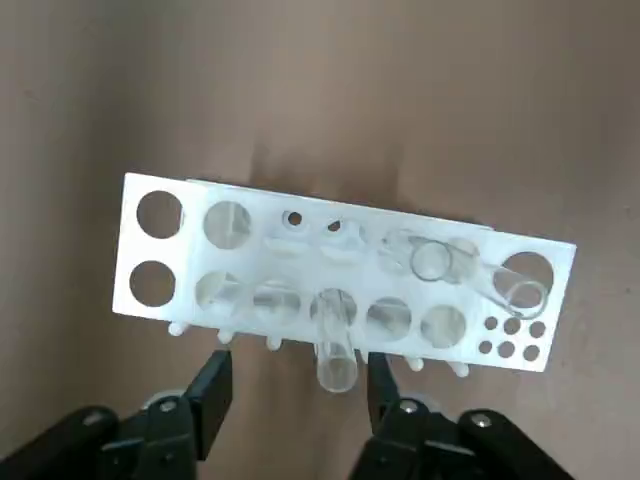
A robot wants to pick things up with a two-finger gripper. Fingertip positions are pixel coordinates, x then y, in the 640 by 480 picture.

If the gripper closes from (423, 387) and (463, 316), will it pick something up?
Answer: No

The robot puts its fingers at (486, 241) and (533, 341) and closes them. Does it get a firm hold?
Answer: No

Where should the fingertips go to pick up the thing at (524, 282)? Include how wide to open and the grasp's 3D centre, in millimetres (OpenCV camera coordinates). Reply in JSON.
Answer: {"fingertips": [[485, 328], [526, 250]], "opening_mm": 42, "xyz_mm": [88, 21, 184]}

